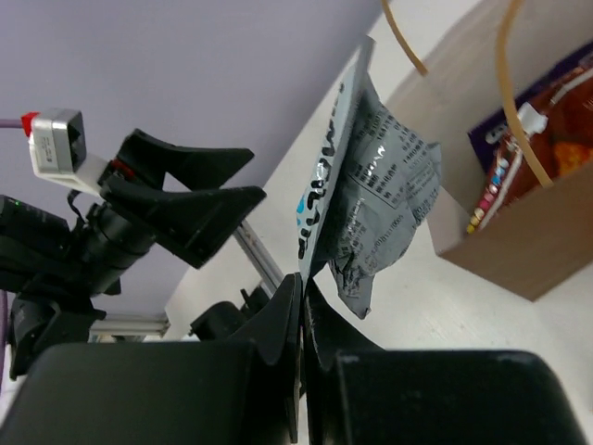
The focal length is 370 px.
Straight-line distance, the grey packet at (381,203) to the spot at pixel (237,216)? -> 20.7 cm.
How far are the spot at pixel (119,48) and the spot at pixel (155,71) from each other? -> 5.6 cm.
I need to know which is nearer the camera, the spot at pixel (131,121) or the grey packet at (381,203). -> The grey packet at (381,203).
